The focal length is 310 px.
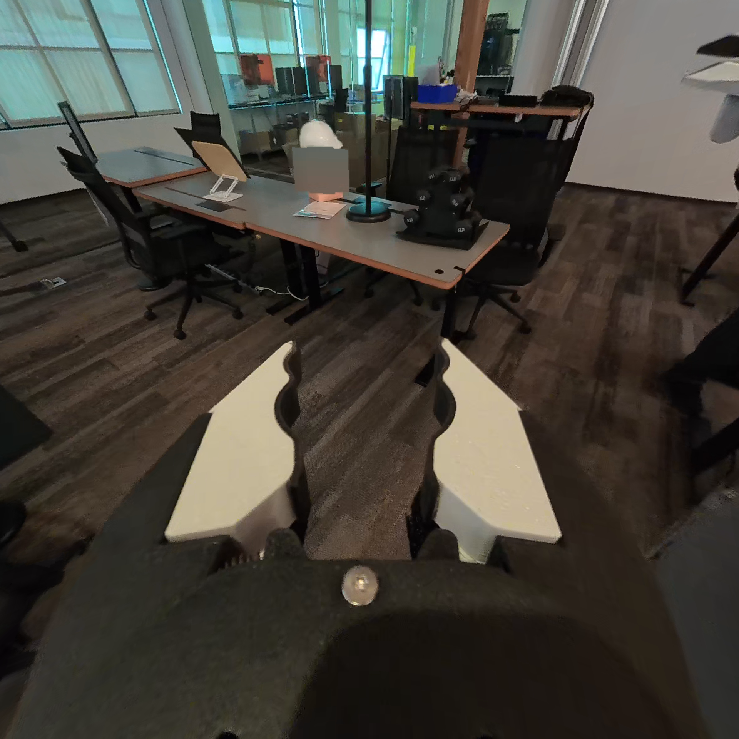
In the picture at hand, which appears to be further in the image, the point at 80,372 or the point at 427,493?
the point at 80,372

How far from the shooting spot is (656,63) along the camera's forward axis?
3.508 meters

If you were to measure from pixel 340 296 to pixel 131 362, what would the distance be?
1.445m

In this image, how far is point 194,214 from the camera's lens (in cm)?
189.6

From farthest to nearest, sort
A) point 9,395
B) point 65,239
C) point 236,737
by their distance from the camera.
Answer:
point 65,239 → point 9,395 → point 236,737

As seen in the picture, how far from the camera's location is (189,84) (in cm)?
489.2

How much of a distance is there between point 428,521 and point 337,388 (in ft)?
2.711

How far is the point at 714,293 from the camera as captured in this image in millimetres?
2444

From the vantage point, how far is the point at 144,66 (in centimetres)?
454.9

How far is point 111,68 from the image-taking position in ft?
14.038

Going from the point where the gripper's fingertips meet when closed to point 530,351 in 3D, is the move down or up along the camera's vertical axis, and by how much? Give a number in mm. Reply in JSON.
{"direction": "up", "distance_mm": 101}

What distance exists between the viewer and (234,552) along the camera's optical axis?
2.48 inches

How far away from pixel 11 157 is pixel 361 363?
5394 mm

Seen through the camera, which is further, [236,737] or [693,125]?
[693,125]

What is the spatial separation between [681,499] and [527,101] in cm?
255.1

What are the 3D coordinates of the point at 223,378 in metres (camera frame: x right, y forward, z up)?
(-0.847, 1.799, -0.050)

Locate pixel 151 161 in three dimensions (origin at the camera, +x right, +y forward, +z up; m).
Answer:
(-1.876, 2.663, 1.784)

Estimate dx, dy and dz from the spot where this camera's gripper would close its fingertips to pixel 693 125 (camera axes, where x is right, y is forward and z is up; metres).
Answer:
(3.776, 3.457, 2.829)

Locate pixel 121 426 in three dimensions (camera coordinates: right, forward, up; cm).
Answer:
(-124.8, 155.7, -28.5)

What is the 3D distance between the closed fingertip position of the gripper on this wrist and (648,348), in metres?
2.535

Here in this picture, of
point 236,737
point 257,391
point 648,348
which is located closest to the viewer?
point 236,737

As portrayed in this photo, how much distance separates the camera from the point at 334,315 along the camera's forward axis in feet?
7.363

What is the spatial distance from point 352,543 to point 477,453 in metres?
1.269

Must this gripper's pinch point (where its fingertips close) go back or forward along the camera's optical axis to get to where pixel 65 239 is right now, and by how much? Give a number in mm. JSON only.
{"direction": "forward", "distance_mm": 3118}

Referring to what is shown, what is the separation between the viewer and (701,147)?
12.062 ft

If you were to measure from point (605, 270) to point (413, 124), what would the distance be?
249.5 centimetres

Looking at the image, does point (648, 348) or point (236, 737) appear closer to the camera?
point (236, 737)
